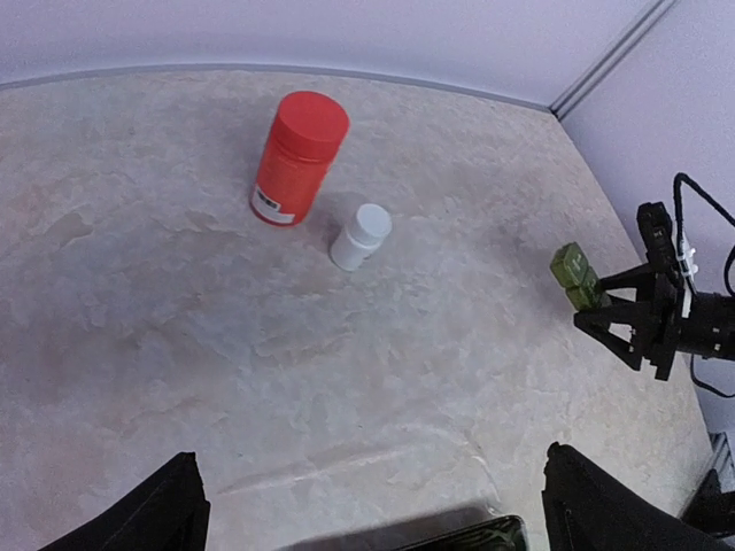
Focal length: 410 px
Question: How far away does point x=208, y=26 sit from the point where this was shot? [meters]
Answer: About 0.366 meters

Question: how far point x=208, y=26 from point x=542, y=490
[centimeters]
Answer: About 58.8 centimeters

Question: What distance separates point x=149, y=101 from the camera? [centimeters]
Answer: About 33.6 centimeters

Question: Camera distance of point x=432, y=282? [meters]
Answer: About 0.377 meters

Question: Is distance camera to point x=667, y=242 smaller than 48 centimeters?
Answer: Yes

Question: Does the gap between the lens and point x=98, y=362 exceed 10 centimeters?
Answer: Yes

